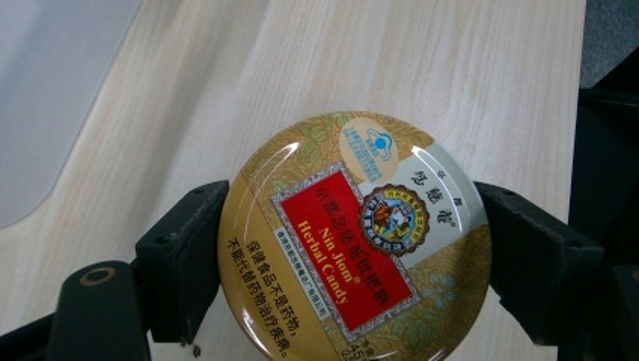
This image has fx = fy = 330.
Is the red label located at (366, 288) under 3 cm across? (Y/N)
Y

Please state how far the red label located at (366, 288) has to travel left/right, up/down and forward/back, in directions relative to the camera, to get to the round candy tin located at (353, 247). Report lengths in centimeters. Count right and down and forward as positive.
-0.3, -0.9, +0.1

